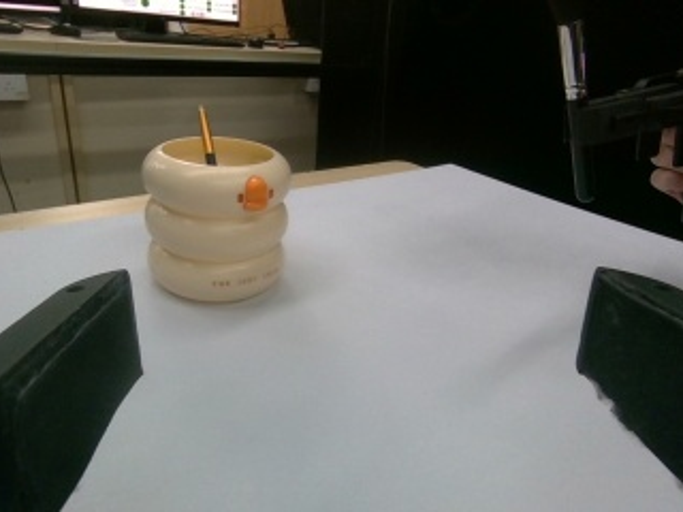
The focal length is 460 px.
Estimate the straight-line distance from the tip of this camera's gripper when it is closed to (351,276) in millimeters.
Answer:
272

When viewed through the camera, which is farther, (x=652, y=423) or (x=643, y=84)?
(x=643, y=84)

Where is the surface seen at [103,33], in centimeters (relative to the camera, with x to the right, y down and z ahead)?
(-81.4, -76.3, 151.8)

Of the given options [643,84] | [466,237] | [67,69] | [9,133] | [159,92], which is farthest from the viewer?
[159,92]

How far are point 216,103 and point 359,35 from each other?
22.01 inches

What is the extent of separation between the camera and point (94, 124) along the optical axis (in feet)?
4.495

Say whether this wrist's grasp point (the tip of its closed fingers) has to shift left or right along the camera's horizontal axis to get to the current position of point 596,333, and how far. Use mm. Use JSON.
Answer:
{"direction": "right", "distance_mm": 41}

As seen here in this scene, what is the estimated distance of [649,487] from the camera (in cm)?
23.5

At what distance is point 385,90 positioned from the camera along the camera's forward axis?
1561 mm

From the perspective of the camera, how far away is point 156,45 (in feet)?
4.665

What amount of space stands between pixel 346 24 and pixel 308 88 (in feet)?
1.720

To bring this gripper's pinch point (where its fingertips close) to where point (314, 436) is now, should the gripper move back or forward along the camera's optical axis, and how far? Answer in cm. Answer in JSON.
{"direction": "forward", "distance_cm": 11.8}

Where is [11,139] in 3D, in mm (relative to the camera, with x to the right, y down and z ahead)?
(-917, -324, 1216)

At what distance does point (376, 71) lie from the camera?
5.026 feet

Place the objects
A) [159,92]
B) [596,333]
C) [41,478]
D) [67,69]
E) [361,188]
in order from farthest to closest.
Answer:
[159,92] → [67,69] → [361,188] → [596,333] → [41,478]

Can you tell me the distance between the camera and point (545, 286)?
0.412m

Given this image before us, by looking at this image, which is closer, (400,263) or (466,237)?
(400,263)

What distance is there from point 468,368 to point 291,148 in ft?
5.849

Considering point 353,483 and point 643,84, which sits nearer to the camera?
point 353,483

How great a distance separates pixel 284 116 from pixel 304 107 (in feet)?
0.348

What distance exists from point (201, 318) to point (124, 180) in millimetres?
1392

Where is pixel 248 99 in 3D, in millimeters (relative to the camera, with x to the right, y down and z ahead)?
(-354, -594, 1729)

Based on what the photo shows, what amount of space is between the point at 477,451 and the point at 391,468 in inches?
1.88

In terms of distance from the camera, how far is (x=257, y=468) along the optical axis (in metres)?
0.211

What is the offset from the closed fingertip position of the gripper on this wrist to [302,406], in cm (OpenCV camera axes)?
(-2.3, 7.4, 13.6)

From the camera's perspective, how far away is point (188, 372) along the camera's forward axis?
0.260 meters

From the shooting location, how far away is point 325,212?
19.85 inches
